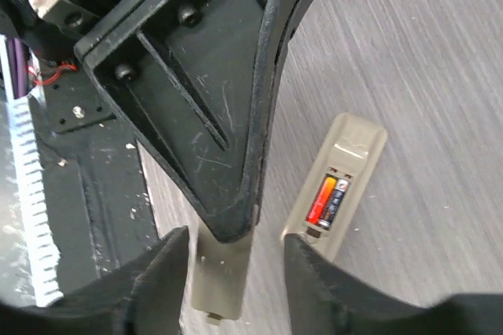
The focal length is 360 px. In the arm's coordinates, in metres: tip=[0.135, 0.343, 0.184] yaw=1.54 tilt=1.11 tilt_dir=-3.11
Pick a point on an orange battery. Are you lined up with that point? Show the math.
Orange battery: pixel (330, 180)
Going straight down, the gripper lands at: (234, 237)
Error right in the image ≈ 0.059 m
Error up in the image ≈ 0.065 m
Image right, in the arm's axes = (cos(yaw), sin(yaw)) = (cos(1.54), sin(1.54)) = (0.031, 1.000)
Image up, in the arm's axes = (-sin(yaw), cos(yaw)) = (-1.000, 0.031)
Move = error right · image right + error up · image up = 0.059 · (0.031, 1.000) + 0.065 · (-1.000, 0.031) = (-0.063, 0.061) m
New position = tip + move = (0.135, 0.343) + (-0.063, 0.061) = (0.072, 0.404) m
Length of the move = √((-0.063)² + 0.061²) = 0.088 m
Lined up (within 0.02 m)? 0.088 ≥ 0.02, so no
